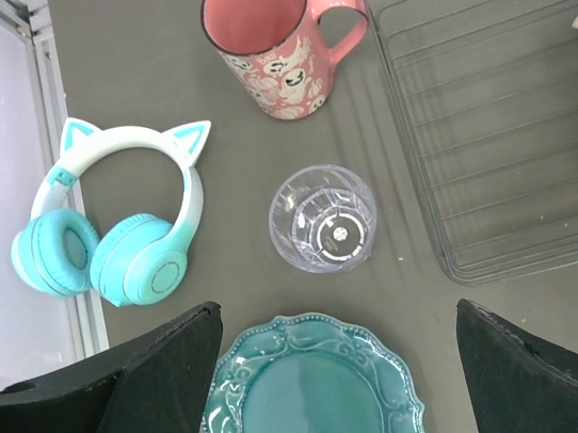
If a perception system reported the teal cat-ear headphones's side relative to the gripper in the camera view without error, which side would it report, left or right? left
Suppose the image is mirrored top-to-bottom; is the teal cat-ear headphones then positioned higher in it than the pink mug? yes
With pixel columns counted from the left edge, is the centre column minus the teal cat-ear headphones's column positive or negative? positive
